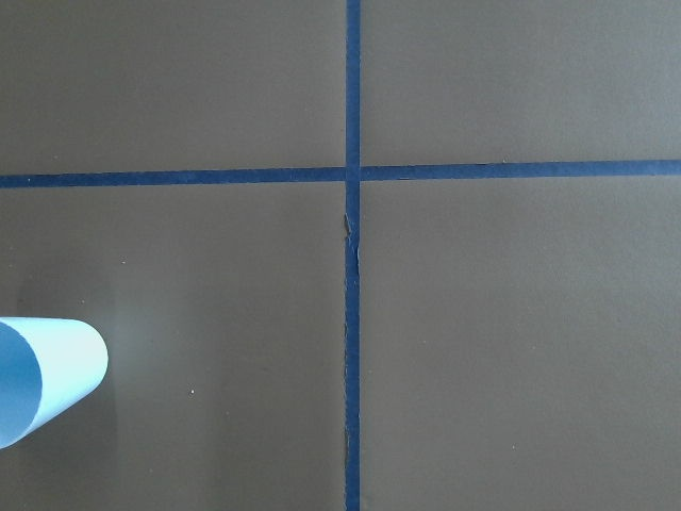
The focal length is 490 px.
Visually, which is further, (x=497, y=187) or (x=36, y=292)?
(x=36, y=292)

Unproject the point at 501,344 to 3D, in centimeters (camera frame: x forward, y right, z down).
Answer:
(34.1, 11.1, 6.3)

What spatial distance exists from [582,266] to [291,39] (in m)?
0.26

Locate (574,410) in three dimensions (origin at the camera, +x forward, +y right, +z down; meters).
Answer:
(0.335, 0.158, 0.107)

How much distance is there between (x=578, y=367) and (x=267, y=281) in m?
0.22

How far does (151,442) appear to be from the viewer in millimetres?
361

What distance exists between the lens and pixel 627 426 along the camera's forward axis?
0.33m

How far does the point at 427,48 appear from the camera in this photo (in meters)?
0.35

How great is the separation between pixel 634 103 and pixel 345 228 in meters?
0.22

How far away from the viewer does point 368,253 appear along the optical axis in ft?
1.15

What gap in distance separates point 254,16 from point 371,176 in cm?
14.7

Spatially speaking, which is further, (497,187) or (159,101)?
(159,101)

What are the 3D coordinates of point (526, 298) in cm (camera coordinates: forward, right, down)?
(34.0, 12.7, 3.1)

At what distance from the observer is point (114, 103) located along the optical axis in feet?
1.21

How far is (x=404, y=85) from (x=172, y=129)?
0.17 metres

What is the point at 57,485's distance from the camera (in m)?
0.37

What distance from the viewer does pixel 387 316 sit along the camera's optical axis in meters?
0.35

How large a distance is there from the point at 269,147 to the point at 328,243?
0.269 feet

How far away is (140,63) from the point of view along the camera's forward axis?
0.37m

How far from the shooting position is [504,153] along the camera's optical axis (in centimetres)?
34.3

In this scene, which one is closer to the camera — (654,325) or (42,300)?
(654,325)
